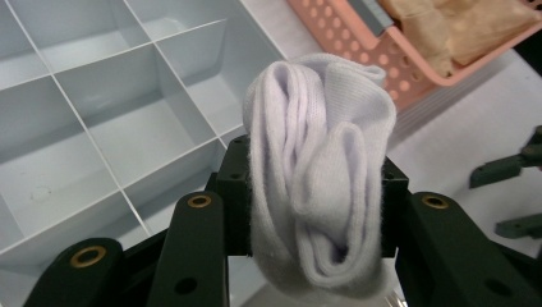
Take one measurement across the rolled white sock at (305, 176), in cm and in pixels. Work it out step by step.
Physical size ≈ 3.3 cm
Edges: (252, 176), (380, 176)
Size in pixels = 380 - 252 = 128 px
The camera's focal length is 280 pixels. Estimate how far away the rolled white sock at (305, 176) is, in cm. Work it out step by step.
Distance from the camera = focal length × physical size / size in pixels = 280 × 3.3 / 128 = 7.2 cm
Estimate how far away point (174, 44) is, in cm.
19.1
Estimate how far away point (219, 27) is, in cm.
20.6
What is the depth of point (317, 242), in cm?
7.0
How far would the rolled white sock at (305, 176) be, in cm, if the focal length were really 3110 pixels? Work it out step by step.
Distance from the camera = focal length × physical size / size in pixels = 3110 × 3.3 / 128 = 80.2 cm
